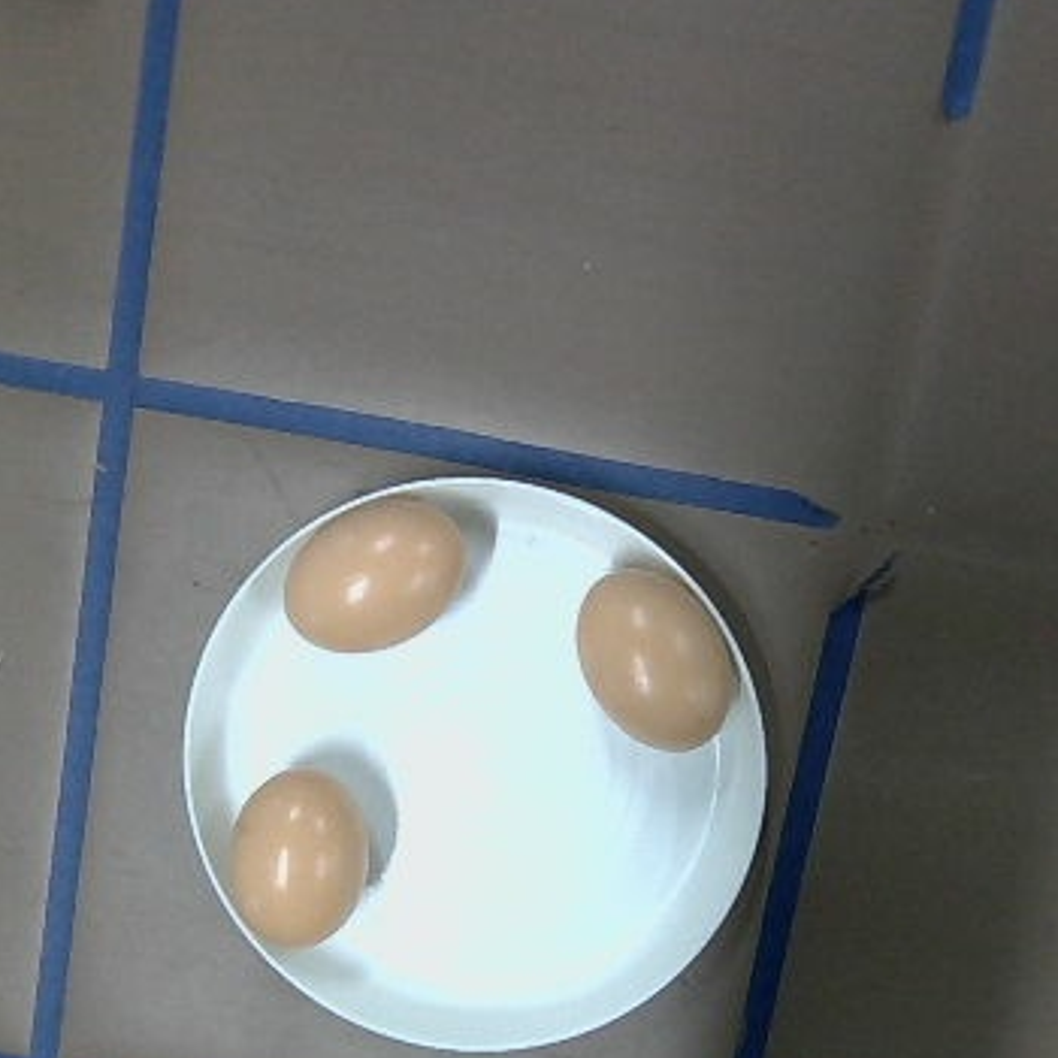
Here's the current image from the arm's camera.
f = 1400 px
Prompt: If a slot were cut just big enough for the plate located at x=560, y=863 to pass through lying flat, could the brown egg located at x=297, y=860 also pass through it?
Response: yes

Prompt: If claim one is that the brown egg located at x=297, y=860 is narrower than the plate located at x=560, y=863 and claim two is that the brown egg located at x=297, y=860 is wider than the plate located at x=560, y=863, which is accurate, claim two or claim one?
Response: claim one

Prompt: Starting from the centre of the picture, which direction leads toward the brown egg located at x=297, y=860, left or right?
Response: left

